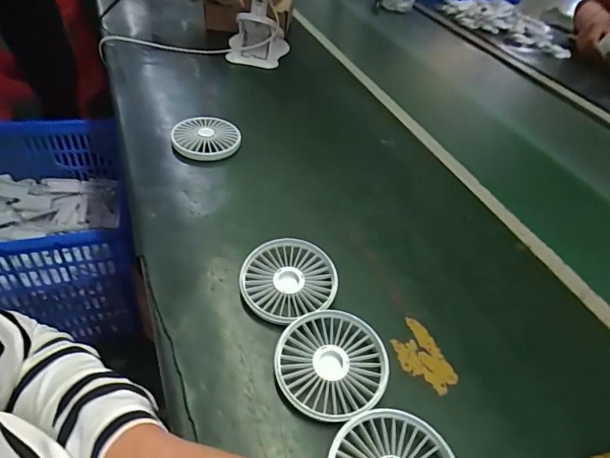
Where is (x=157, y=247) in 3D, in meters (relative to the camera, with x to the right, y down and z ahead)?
(-0.145, 0.018, 0.402)

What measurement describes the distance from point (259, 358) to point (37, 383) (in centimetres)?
15.6

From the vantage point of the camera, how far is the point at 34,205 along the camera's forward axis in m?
1.044

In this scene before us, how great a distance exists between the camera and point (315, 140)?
60.2 cm

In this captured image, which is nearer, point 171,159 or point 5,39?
point 171,159

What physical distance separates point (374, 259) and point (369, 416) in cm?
17.2

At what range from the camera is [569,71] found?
3.629 feet

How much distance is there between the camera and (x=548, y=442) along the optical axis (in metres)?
0.324

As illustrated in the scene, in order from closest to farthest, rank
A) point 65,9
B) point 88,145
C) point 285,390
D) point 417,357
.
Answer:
1. point 285,390
2. point 417,357
3. point 88,145
4. point 65,9

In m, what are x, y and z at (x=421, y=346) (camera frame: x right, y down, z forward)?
(0.103, 0.104, 0.363)

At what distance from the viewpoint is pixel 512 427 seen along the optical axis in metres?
0.329

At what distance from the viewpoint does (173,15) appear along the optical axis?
725 millimetres

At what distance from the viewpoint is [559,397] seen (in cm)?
35.6

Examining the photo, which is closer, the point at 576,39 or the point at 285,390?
the point at 285,390

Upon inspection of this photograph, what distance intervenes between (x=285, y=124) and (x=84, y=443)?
478 millimetres

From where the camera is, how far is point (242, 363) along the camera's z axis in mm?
330

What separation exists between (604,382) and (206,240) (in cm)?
39.2

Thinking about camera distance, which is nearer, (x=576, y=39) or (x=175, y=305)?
(x=175, y=305)

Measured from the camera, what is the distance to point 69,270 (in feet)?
2.901

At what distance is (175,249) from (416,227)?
0.855 ft

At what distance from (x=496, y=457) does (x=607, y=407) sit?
121 mm

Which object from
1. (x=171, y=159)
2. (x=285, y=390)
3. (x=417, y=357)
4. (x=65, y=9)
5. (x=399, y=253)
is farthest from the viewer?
(x=65, y=9)

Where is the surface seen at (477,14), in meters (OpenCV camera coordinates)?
(0.552, -0.682, 1.303)
